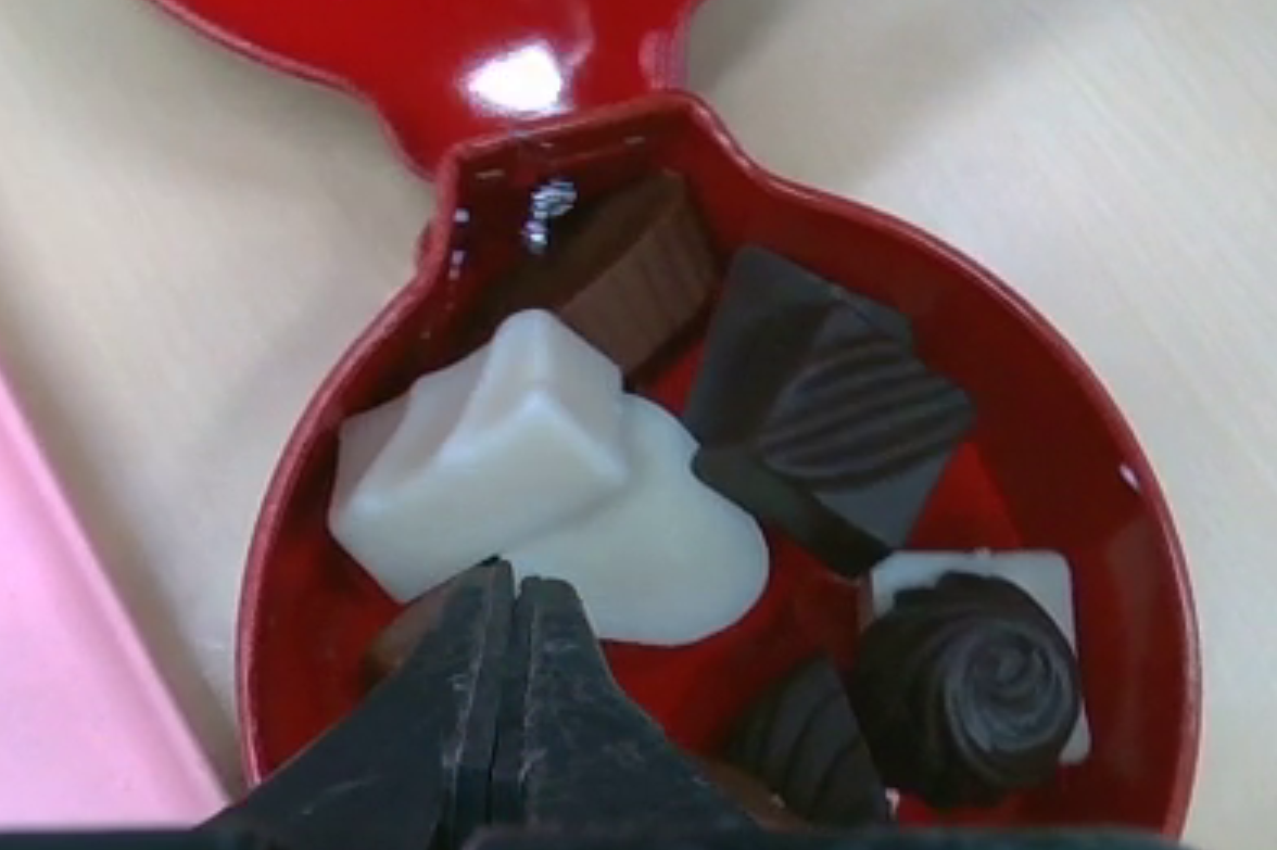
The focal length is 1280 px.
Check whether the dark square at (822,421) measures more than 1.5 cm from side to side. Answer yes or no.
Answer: yes
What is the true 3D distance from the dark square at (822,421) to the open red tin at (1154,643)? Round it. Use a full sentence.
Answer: distance from the dark square at (822,421) to the open red tin at (1154,643) is roughly 5 cm
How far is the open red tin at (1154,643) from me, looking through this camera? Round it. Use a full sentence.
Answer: The z-distance from the camera to the open red tin at (1154,643) is 15 cm.
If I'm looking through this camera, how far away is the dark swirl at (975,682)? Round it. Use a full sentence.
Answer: The dark swirl at (975,682) has a depth from the camera of 14 cm.
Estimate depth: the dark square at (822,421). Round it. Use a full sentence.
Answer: Seen from the camera, the dark square at (822,421) lies at a depth of 15 cm.
